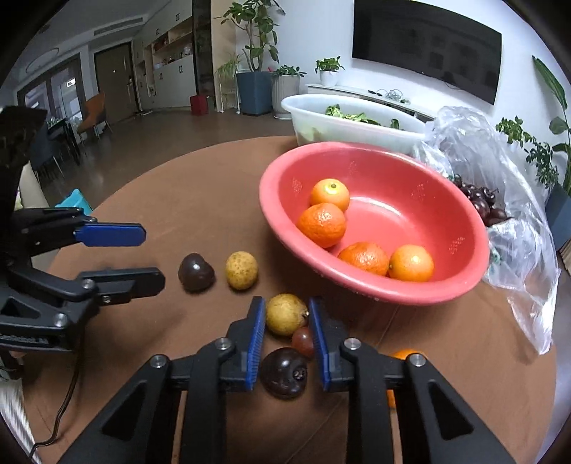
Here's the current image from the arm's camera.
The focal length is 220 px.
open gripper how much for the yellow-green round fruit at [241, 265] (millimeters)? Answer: 23 millimeters
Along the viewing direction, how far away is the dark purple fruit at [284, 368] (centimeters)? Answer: 10.5 centimeters
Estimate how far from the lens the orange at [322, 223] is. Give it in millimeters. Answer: 164 millimeters
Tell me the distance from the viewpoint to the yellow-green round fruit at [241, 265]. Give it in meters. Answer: 0.151 meters
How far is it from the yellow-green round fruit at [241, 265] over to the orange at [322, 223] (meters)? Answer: 0.068 meters
